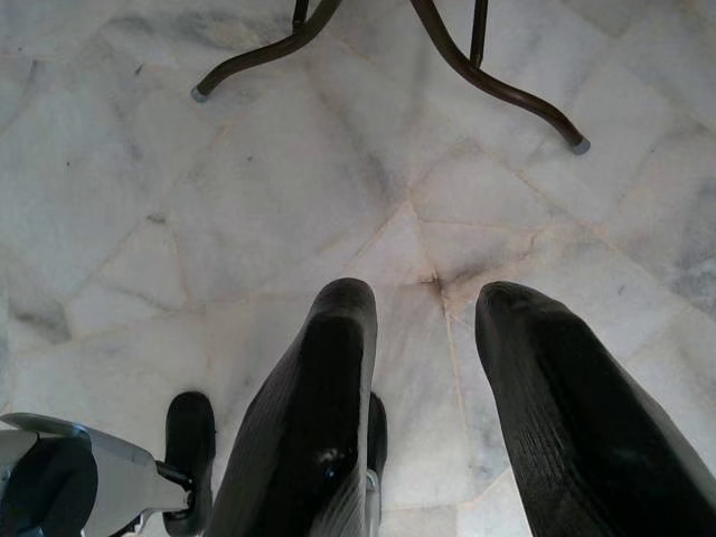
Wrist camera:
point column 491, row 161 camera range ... 71.2 centimetres.
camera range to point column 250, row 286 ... 69.5 centimetres.
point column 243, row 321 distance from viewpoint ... 68.5 centimetres.
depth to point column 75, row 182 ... 75.1 centimetres.
